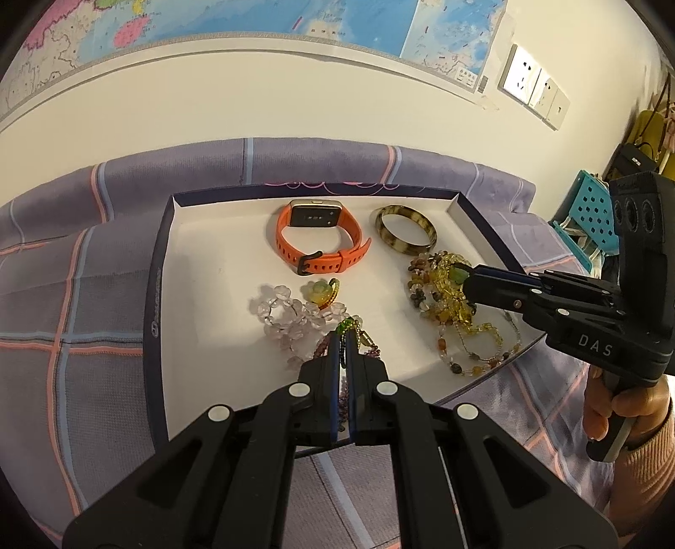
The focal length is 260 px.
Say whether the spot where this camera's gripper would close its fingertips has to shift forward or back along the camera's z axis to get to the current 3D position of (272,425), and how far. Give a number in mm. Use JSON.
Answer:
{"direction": "back", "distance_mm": 68}

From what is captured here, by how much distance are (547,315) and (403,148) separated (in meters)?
0.26

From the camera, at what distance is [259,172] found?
238mm

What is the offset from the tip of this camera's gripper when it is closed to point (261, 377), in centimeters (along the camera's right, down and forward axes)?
(-4.3, 2.3, 0.0)

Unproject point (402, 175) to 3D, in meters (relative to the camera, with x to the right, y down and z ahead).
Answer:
(0.079, -0.122, 0.306)

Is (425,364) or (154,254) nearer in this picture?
(154,254)

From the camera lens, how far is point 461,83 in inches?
9.69

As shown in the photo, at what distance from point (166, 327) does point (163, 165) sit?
167 mm

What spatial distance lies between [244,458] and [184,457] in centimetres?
1.9

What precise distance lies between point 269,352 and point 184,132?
22.3 cm

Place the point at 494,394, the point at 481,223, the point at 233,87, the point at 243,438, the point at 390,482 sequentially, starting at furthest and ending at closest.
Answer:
the point at 481,223 → the point at 233,87 → the point at 494,394 → the point at 390,482 → the point at 243,438

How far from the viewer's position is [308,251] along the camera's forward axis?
7.71 inches

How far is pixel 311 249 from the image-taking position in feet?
0.65

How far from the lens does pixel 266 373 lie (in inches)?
5.23

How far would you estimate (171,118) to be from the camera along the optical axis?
179mm

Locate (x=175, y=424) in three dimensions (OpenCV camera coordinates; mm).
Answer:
(-85, 79, 97)

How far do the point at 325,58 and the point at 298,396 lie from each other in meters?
0.28

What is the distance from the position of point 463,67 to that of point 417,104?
0.306ft

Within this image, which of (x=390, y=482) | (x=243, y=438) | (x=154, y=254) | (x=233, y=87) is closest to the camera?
(x=243, y=438)

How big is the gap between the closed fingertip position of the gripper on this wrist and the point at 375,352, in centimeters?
3.7

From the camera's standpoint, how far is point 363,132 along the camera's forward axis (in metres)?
0.27

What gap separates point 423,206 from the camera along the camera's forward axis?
269mm

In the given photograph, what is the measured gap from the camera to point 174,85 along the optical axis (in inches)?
6.13

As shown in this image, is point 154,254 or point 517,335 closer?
point 154,254

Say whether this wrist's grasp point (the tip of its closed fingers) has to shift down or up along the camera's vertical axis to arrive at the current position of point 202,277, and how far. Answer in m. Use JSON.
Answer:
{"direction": "up", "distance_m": 0.031}

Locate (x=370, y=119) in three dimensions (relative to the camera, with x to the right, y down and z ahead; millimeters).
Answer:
(35, -176, 262)
